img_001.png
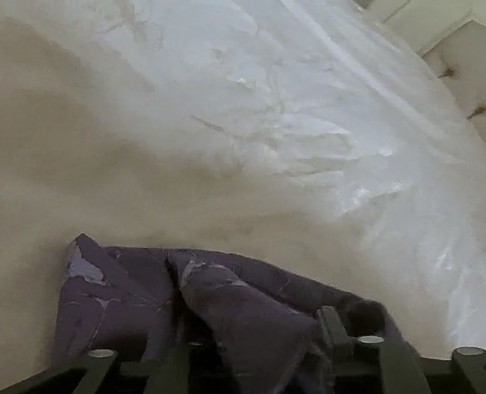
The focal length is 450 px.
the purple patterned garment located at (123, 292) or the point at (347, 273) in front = the purple patterned garment located at (123, 292)
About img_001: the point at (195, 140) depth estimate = 316 millimetres
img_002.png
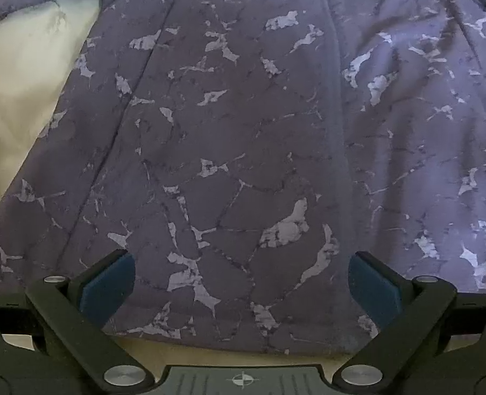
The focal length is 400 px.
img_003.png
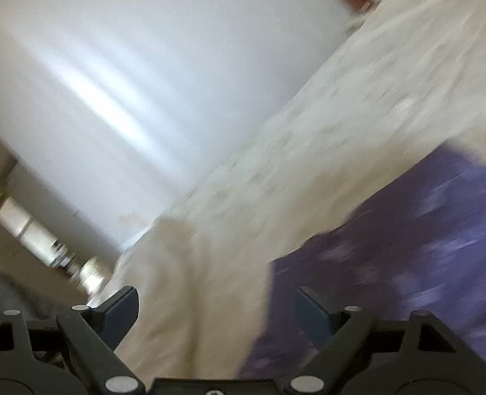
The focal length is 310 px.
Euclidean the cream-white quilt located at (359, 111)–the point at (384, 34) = 328 millimetres
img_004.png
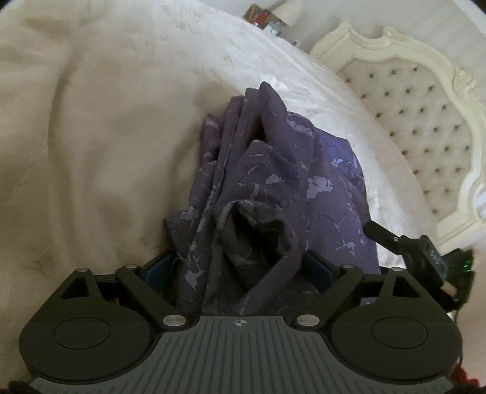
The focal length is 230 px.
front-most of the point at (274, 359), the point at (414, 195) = the point at (274, 359)
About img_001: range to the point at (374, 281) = 391 millimetres
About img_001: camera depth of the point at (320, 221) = 384 millimetres
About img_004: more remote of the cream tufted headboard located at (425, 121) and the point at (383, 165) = the cream tufted headboard located at (425, 121)
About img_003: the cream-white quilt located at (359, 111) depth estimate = 475 millimetres
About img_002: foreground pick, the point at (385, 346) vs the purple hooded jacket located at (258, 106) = the point at (385, 346)
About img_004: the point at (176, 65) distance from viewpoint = 238 millimetres
